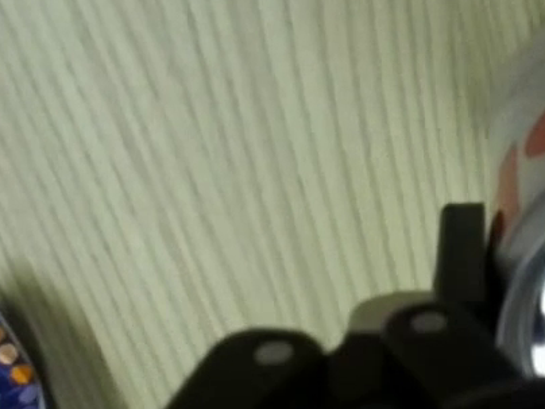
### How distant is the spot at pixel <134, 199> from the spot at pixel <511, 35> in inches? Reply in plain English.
Straight-line distance, the spot at pixel <511, 35> to the spot at pixel <134, 199>: 4.3 in.

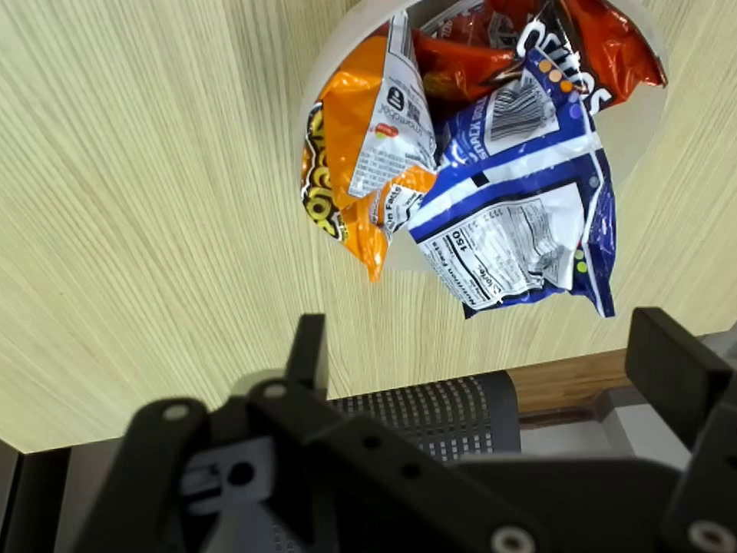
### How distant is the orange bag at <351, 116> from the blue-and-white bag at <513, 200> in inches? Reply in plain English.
Straight-line distance, the blue-and-white bag at <513, 200> to the orange bag at <351, 116>: 3.4 in.

